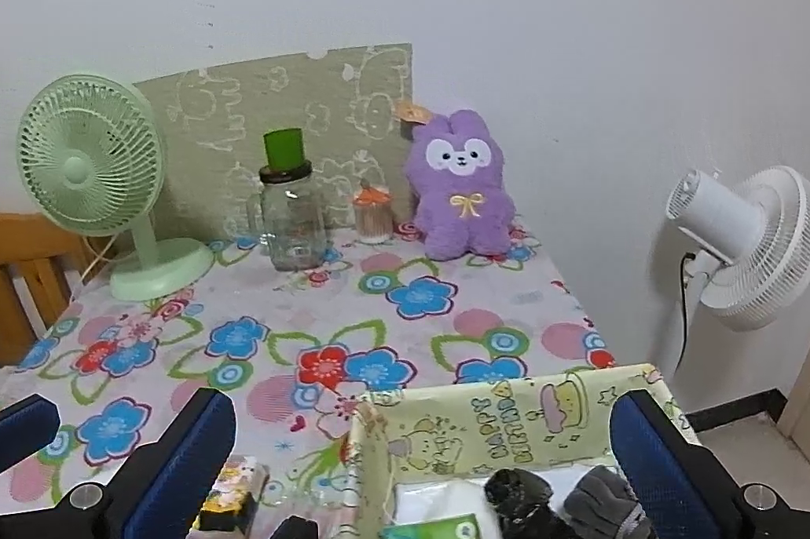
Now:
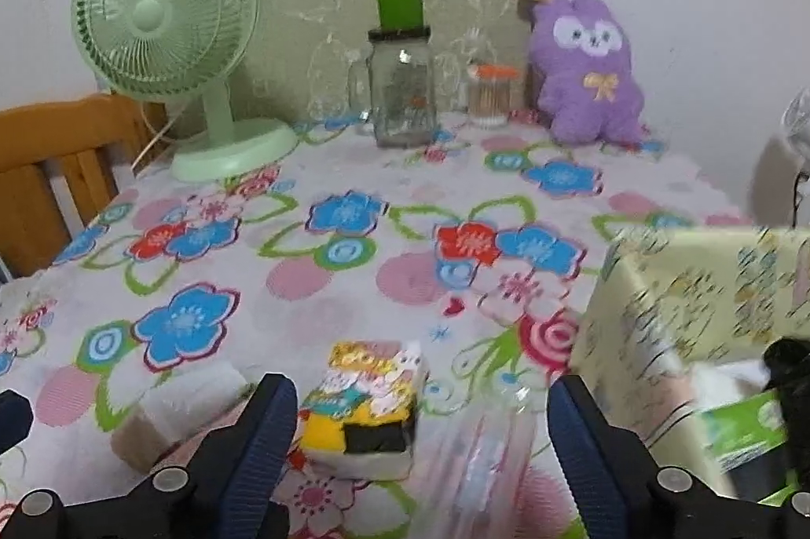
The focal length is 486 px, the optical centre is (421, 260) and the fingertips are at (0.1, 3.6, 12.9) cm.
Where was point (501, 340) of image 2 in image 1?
[326, 452]
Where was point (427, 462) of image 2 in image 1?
[257, 538]
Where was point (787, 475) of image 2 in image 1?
out of view
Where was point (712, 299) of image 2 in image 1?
[457, 434]
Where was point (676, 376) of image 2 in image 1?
[348, 506]
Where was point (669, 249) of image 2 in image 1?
[404, 403]
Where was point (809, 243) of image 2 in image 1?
[553, 385]
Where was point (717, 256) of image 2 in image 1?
[450, 406]
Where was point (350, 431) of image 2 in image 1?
[204, 515]
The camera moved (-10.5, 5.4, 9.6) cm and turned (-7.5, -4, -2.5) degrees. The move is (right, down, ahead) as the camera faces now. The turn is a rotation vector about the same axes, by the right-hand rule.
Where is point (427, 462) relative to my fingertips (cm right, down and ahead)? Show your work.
Same point in image 1: (257, 538)
Lens distortion: too large to triangulate
Depth by eye ≈ 22.3 cm
Right of the camera ≈ 0.3 cm
Down from the camera ≈ 9.9 cm
From the fingertips = (right, down, depth) - fingertips = (0.3, 9.9, 22.3) - (0.1, 3.6, 12.9) = (0.2, 6.3, 9.4) cm
Would the fingertips close on that exact spot? no
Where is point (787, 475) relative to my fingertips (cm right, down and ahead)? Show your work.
Same point in image 1: out of view, so can't triangulate
Depth by eye ≈ 13.6 cm
Right of the camera ≈ 14.4 cm
Down from the camera ≈ 8.5 cm
From the fingertips = (right, down, depth) - fingertips = (14.4, 8.5, 13.6) - (0.1, 3.6, 12.9) = (14.3, 4.9, 0.7) cm
Would the fingertips close on that exact spot? no
